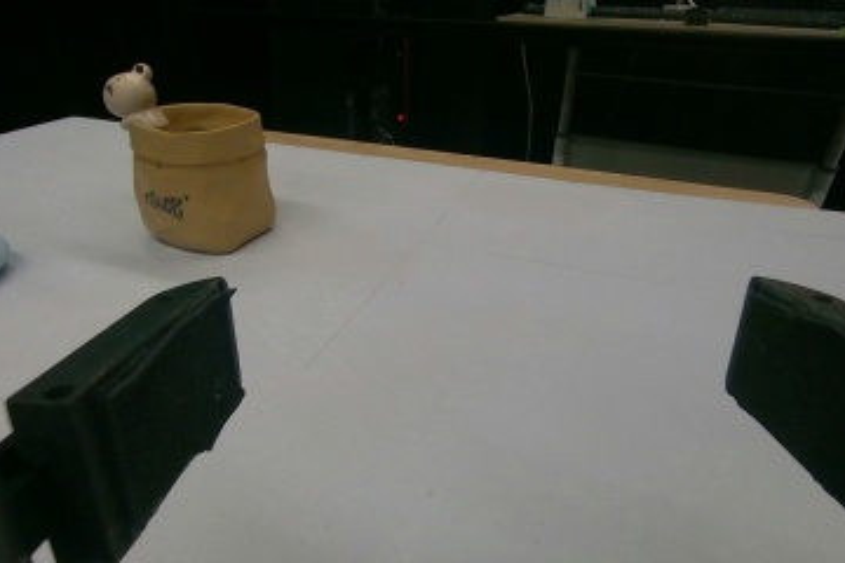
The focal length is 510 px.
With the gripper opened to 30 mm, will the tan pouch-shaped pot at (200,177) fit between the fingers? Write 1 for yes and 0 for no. 0
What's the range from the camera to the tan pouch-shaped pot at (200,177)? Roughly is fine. About 29 cm from the camera.
